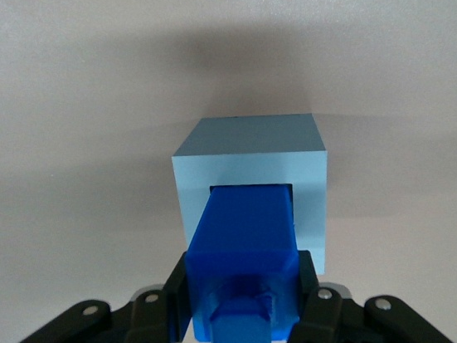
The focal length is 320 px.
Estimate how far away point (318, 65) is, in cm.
24.2
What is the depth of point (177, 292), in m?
0.115
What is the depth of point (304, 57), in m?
0.240
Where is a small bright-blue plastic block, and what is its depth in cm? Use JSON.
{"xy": [242, 255], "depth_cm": 13.4}
